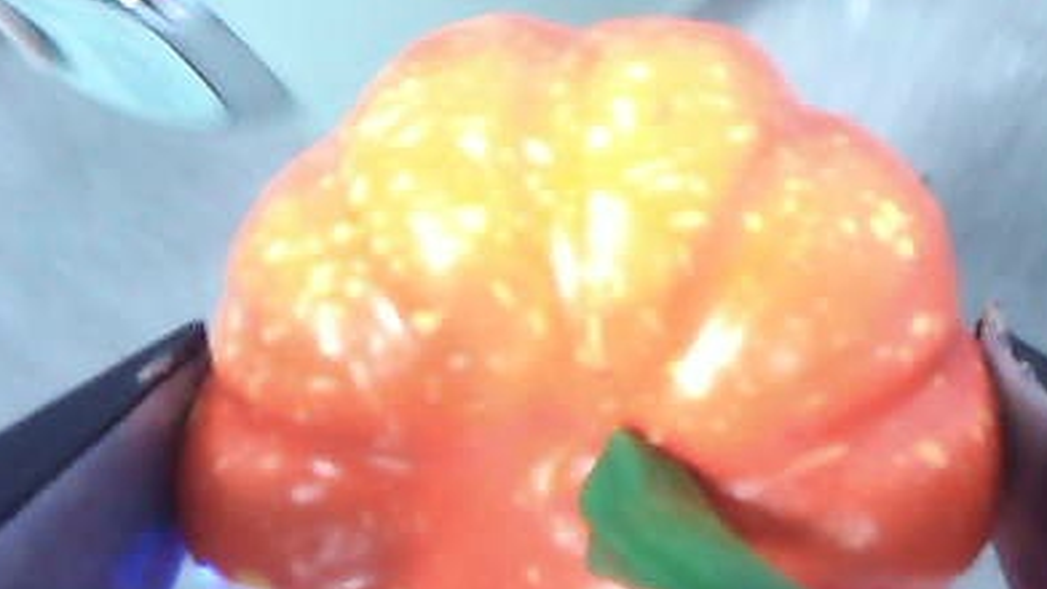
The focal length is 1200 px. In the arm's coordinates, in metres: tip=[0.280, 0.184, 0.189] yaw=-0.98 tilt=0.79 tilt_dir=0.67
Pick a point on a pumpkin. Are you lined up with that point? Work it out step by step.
Pumpkin: at (585, 381)
Where the gripper would land if it went straight down: (590, 355)
Offset right in the picture ≈ 0.002 m
Offset up in the picture ≈ -0.008 m
Picture right, in the arm's axes = (cos(yaw), sin(yaw)) = (cos(-0.98), sin(-0.98)) = (0.557, -0.830)
Picture up, in the arm's axes = (-sin(yaw), cos(yaw)) = (0.830, 0.557)
Move = offset right · picture right + offset up · picture up = 0.002 · (0.557, -0.830) + (-0.008) · (0.830, 0.557) = (-0.006, -0.006) m
Target = tip + move = (0.280, 0.184) + (-0.006, -0.006) = (0.274, 0.178) m
Distance to move = √((-0.006)² + (-0.006)²) = 0.008 m
Lined up (within 0.02 m)? 0.008 < 0.02, so yes
